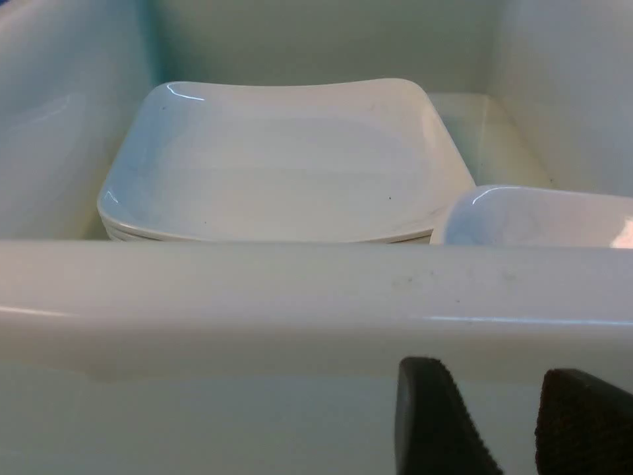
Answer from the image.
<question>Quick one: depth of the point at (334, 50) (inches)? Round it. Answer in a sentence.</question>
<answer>Along the camera's viewing axis, the point at (334, 50) is 22 in out.</answer>
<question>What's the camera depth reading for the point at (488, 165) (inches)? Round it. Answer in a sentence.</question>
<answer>From the viewpoint of this photo, the point at (488, 165) is 19 in away.</answer>
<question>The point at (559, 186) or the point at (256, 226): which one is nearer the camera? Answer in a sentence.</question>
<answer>Between the point at (256, 226) and the point at (559, 186), the nearer to the camera turns out to be the point at (256, 226).</answer>
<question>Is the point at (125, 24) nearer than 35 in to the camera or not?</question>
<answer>yes</answer>
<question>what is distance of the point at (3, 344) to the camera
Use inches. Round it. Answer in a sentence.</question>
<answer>From where the picture was taken, the point at (3, 344) is about 5 in away.</answer>
